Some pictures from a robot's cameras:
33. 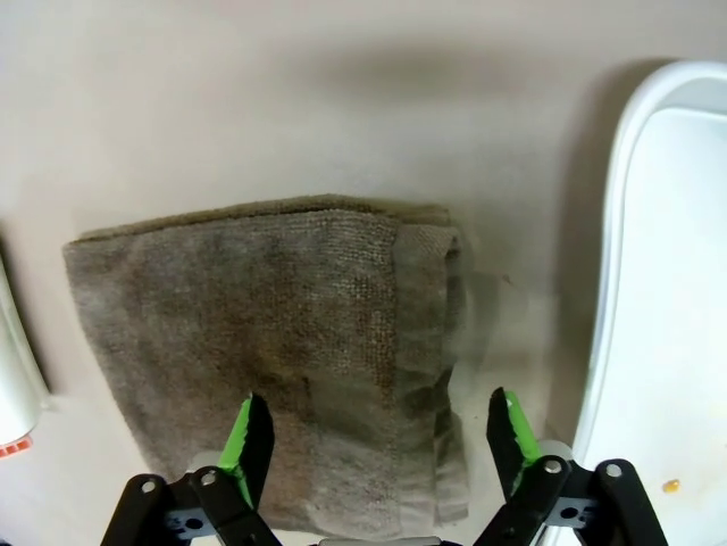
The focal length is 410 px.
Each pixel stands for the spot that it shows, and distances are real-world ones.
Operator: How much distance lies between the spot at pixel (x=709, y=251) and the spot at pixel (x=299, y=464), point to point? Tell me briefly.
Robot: That's roughly 20.1 cm.
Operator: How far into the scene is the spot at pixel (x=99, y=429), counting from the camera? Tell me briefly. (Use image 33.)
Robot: Maybe 20.1 cm.
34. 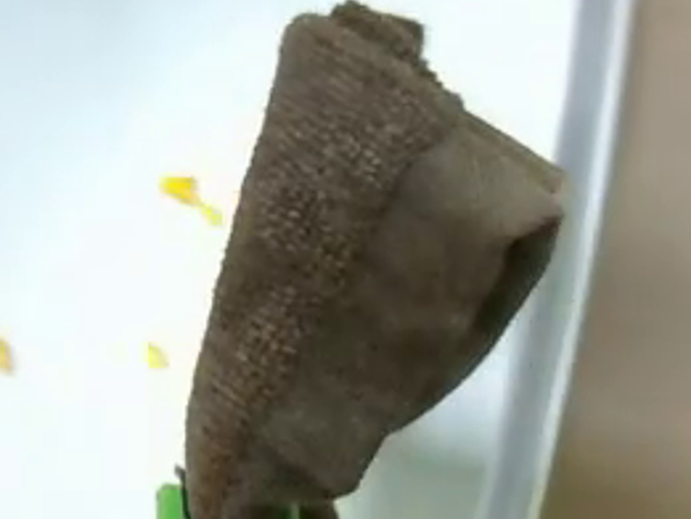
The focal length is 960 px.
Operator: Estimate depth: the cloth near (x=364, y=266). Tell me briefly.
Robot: Maybe 10.9 cm.
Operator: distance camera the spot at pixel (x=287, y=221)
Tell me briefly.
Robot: It's 11.0 cm away.
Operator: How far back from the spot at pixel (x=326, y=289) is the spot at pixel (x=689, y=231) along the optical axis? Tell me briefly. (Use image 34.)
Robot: The spot at pixel (x=689, y=231) sits 20.5 cm further back.
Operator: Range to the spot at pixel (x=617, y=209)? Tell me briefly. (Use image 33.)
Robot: Depth: 10.6 cm.
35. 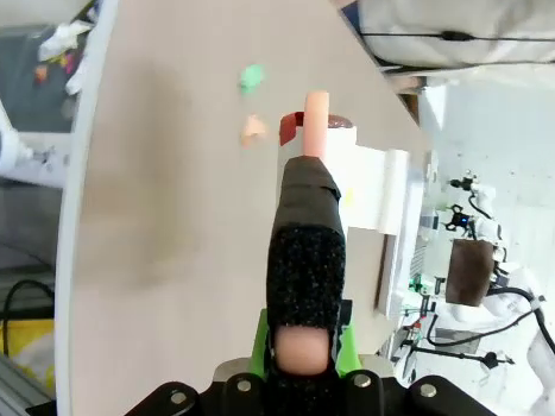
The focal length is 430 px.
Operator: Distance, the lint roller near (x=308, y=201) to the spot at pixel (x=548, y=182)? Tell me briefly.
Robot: Best guess: 422.1 cm.
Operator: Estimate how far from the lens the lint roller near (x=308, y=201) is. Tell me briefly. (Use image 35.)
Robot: 11.2 cm or so.
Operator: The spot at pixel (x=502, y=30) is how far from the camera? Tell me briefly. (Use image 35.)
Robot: Roughly 63.6 cm from the viewpoint.
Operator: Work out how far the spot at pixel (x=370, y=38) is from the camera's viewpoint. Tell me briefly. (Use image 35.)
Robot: 78.0 cm.
